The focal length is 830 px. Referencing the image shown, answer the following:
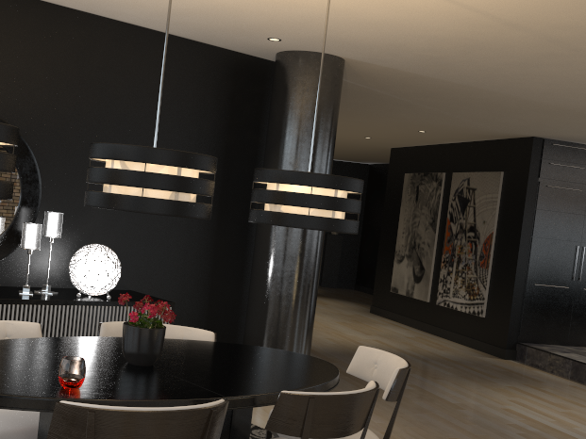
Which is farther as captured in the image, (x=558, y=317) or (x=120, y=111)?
(x=558, y=317)

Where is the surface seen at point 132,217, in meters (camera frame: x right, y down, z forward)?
(-1.21, -0.02, 6.22)

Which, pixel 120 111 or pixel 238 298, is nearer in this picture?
pixel 120 111

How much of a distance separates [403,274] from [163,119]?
7.28 m

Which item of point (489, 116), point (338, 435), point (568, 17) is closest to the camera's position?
point (338, 435)

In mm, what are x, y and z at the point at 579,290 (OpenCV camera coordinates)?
(3556, 894, 10668)

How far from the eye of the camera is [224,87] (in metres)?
6.70

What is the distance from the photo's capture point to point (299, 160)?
6476 mm

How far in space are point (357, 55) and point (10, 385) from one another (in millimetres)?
4310

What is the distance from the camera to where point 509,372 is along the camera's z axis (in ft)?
30.8

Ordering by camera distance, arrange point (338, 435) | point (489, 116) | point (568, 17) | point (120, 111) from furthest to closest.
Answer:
point (489, 116) → point (120, 111) → point (568, 17) → point (338, 435)

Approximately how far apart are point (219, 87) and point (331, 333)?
4.93 metres

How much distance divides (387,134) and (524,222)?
243 centimetres

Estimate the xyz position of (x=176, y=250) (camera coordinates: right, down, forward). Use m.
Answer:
(-0.92, 0.24, 6.52)

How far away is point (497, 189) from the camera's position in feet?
35.6

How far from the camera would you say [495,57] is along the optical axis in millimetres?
6072

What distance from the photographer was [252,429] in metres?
5.53

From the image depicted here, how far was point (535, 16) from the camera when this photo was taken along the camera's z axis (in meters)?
4.86

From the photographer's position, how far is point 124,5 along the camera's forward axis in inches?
218

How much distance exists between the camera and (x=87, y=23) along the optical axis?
5843 mm

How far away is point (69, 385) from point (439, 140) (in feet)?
31.8

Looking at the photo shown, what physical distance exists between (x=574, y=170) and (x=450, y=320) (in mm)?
2590

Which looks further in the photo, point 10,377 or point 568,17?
point 568,17
